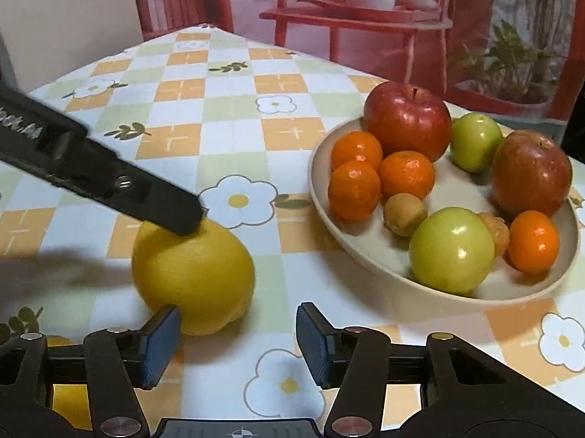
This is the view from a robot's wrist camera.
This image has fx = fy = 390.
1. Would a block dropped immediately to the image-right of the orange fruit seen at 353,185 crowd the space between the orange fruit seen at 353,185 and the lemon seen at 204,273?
No
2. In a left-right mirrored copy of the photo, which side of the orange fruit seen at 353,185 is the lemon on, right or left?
Right
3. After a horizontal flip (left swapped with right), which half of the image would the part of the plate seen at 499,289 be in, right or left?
Left
